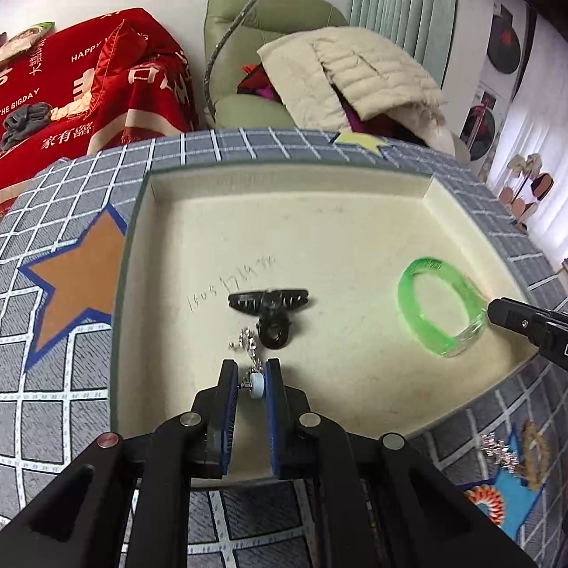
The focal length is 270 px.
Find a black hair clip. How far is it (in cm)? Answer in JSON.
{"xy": [270, 304], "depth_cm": 13.7}
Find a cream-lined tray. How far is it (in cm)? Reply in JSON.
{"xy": [340, 233], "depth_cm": 19.8}
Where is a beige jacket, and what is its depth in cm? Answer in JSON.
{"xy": [306, 74], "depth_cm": 46.9}
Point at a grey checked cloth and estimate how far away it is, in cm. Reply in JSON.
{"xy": [61, 395], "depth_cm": 11.9}
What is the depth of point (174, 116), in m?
0.635
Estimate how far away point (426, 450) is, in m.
0.109
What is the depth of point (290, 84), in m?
0.503
